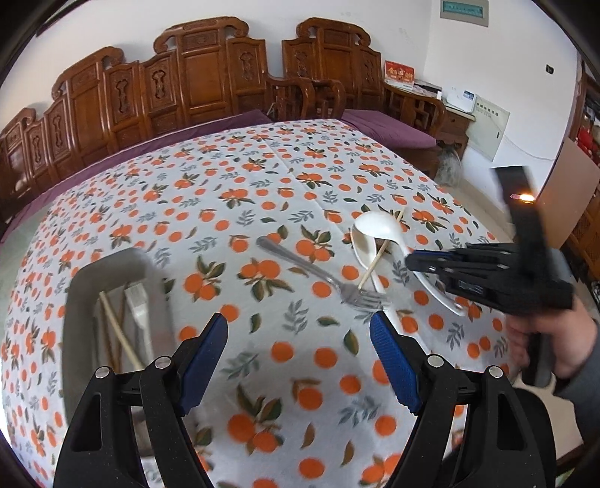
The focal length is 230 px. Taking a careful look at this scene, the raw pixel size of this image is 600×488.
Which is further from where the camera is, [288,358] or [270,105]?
[270,105]

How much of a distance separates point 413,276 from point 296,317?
0.155 m

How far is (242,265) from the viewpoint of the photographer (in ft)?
0.872

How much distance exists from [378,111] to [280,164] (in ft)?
4.154

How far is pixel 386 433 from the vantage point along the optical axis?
14.7 centimetres

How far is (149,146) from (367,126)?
3.382 feet

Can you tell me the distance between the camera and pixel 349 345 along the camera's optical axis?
207 millimetres

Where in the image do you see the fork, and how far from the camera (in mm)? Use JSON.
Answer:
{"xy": [319, 274], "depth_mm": 261}

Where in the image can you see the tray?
[79,338]

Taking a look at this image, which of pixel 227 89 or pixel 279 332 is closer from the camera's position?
pixel 279 332

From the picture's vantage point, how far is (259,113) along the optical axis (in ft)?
3.399

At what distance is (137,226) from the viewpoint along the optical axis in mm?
307

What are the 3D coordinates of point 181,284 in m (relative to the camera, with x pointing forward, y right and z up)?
(0.243, -0.139, -0.034)

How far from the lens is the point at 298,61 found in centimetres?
99.8

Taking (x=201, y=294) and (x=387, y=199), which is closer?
(x=201, y=294)

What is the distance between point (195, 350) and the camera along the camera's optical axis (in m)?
0.081

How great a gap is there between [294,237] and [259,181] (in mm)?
152

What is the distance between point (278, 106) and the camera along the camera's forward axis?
36.66 inches

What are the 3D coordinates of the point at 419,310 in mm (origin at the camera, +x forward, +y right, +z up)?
(232, 136, -62)
